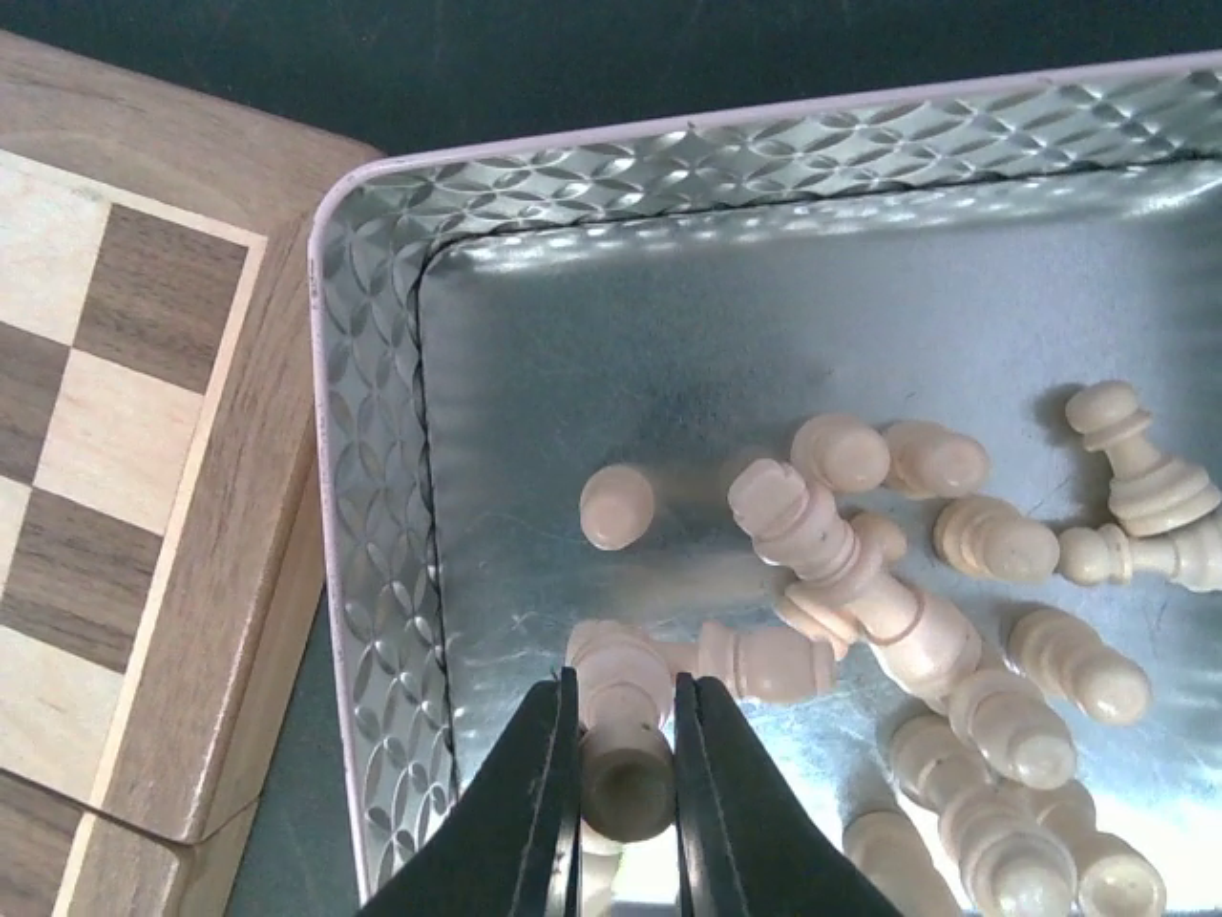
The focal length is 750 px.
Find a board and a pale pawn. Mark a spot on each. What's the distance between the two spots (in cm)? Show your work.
Board: pixel (163, 526), depth ≈ 14.8 cm
Pale pawn: pixel (1165, 491), depth ≈ 13.1 cm
Gap across the image ≈ 18.8 cm
Depth gap = 14.8 - 13.1 = 1.7 cm
Straight-line distance = sqrt(gap across the image^2 + depth gap^2) = sqrt(18.8^2 + 1.7^2) = 18.9 cm
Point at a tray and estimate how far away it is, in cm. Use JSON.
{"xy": [545, 310], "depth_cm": 15.8}
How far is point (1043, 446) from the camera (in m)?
0.147
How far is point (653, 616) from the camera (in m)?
0.158
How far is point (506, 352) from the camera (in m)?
0.159
